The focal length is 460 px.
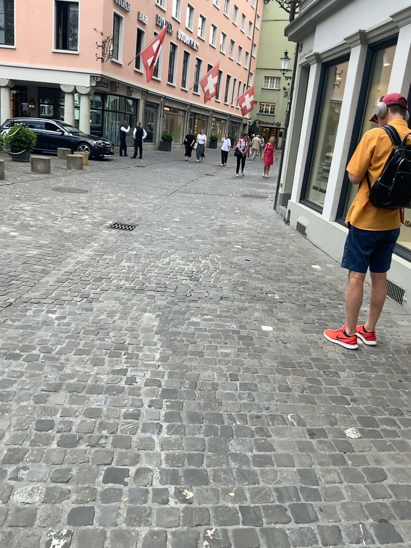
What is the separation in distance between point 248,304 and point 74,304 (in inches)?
56.5

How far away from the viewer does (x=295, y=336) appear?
3330mm

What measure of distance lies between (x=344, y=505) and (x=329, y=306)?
7.80 feet

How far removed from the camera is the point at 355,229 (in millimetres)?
3080

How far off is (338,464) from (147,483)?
0.84m

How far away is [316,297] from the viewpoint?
13.8ft

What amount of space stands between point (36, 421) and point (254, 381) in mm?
1205

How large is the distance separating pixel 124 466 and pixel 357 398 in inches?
53.6

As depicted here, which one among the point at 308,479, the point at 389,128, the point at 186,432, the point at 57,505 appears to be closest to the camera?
the point at 57,505

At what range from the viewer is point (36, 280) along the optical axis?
4082 mm

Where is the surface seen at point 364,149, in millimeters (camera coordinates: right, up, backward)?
(1022, 758, -2928)

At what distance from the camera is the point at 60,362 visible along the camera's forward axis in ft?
8.87

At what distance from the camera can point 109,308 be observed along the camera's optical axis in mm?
3604

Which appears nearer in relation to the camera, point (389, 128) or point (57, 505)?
point (57, 505)

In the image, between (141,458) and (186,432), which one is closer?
(141,458)

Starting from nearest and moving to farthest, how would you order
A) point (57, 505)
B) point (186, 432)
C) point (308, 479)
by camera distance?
point (57, 505) < point (308, 479) < point (186, 432)

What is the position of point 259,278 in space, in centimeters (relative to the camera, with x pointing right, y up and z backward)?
(55, -10, -463)

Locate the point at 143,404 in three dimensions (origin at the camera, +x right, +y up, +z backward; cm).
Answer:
(-32, -70, -236)

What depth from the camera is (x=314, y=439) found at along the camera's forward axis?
2.18 meters

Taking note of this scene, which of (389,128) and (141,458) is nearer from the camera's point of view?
(141,458)

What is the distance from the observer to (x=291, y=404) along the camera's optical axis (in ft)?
8.03

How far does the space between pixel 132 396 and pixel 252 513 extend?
0.94 metres

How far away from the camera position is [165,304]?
12.4ft
